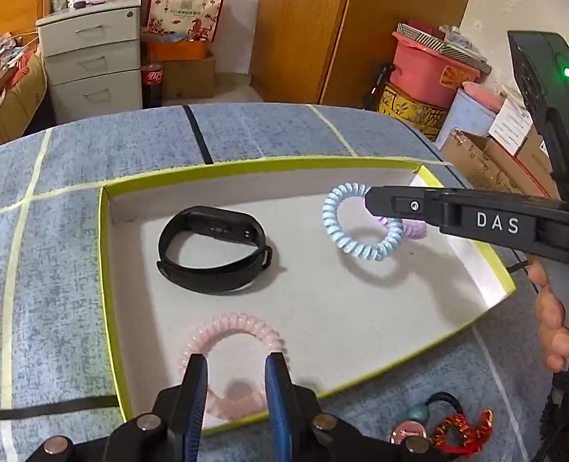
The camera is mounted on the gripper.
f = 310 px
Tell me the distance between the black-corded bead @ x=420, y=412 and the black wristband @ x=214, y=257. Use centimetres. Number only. 15.5
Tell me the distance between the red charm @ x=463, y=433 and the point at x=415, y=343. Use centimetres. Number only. 6.9
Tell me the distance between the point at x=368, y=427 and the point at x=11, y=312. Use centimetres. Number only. 21.5
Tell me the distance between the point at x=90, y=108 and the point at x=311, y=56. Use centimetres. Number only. 89.8
